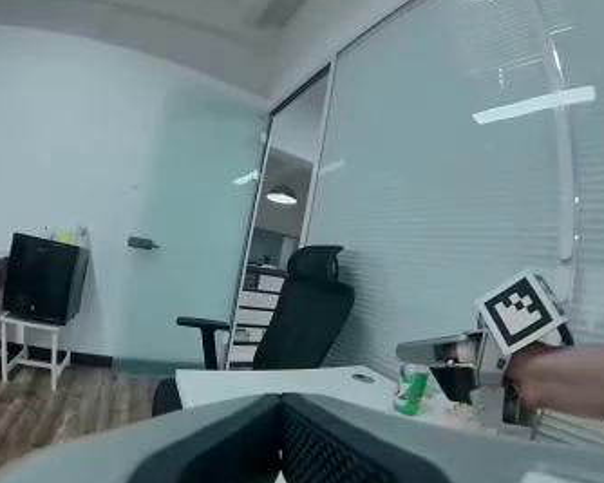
Length of the straight line joining the surface at (273, 28) and the surface at (46, 127) in meters?
about 2.33 m
How far from the camera would you say the surface at (75, 436) is in meters?
about 0.89 m
Compute the depth of the surface at (46, 127) in camera coordinates. Answer in meters.
about 1.44 m
